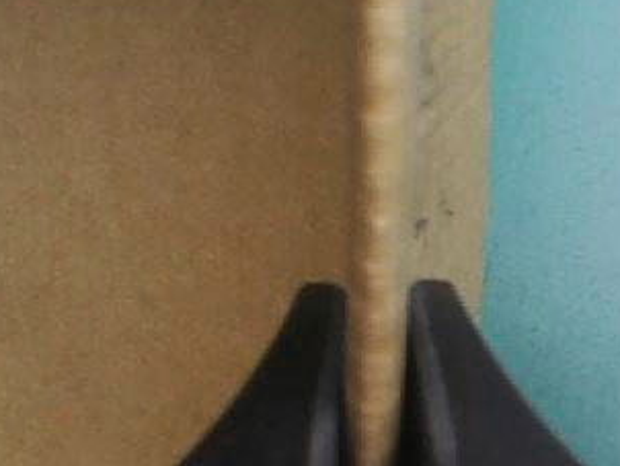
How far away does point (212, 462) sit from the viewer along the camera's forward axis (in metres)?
0.08

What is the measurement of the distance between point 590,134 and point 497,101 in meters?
0.04

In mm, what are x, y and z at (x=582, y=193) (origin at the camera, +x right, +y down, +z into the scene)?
(119, -17, 442)

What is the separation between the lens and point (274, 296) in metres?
0.21

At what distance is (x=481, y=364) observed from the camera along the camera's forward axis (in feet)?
0.33

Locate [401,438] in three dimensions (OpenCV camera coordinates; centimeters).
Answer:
(0.9, 1.9, 9.8)

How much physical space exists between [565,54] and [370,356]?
396mm

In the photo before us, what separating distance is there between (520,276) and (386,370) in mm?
351

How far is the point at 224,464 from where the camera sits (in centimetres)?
8.4

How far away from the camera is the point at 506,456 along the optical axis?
84 millimetres

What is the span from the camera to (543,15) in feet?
1.55

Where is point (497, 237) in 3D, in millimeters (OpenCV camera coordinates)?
(83, 2, 447)

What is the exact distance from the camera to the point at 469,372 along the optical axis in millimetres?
98

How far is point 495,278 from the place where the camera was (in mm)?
441

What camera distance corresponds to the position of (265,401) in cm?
9.4
